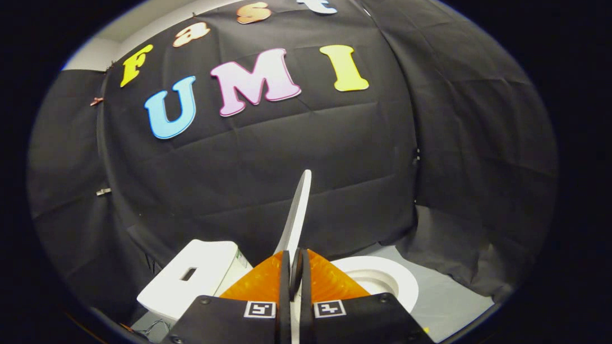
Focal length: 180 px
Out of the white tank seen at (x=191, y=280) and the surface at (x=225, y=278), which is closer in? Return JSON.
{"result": "white tank seen at (x=191, y=280)"}
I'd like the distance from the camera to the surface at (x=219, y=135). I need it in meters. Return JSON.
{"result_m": 0.688}
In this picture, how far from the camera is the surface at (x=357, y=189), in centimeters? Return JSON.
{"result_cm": 78.3}
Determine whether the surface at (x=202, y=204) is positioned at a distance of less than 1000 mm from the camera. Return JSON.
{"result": true}
